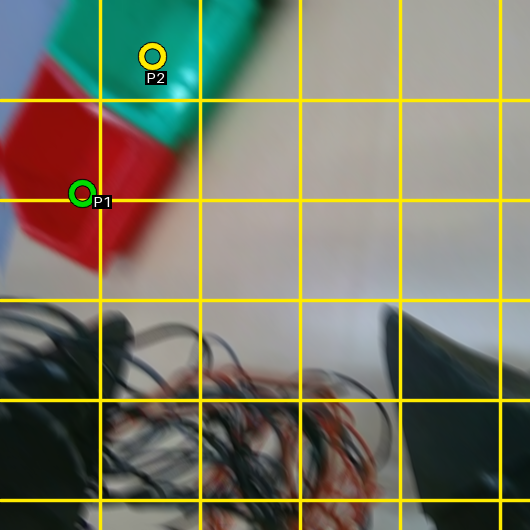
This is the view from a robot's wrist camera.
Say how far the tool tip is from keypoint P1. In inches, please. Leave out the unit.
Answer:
14.2
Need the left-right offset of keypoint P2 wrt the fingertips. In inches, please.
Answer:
left by 4.2
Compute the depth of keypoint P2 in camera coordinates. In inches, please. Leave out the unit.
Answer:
16.5
